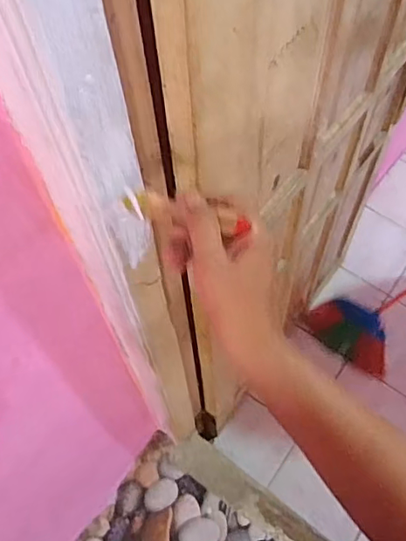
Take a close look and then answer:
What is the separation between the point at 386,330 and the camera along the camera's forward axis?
1.895 meters

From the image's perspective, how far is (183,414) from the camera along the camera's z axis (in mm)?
1457

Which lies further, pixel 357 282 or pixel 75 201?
pixel 357 282

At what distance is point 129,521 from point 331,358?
33.62 inches

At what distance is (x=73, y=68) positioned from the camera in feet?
1.214

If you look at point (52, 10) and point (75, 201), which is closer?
point (52, 10)

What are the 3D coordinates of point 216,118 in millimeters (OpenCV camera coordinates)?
(13, -142, 508)

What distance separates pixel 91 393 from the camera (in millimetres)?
979

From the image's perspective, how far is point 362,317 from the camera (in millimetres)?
1841

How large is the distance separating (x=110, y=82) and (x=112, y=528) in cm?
123.5

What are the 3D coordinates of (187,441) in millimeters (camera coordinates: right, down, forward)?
(-38, 452, 1454)

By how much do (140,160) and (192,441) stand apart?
1.090 m

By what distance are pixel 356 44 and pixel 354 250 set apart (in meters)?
1.545

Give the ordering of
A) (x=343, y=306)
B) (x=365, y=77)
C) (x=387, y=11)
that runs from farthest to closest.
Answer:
(x=343, y=306), (x=365, y=77), (x=387, y=11)

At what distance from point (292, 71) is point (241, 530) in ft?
3.689

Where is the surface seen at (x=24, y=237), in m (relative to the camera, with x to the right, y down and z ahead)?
(-0.167, -0.031, 0.535)

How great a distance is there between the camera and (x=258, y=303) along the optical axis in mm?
407

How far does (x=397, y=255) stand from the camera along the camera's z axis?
83.17 inches

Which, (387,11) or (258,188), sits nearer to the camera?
(258,188)

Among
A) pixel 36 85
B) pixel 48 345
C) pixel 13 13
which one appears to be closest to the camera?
pixel 13 13

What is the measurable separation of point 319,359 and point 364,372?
0.192 metres

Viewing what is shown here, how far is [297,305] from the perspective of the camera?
1.723 m

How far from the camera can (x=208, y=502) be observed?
137.4cm
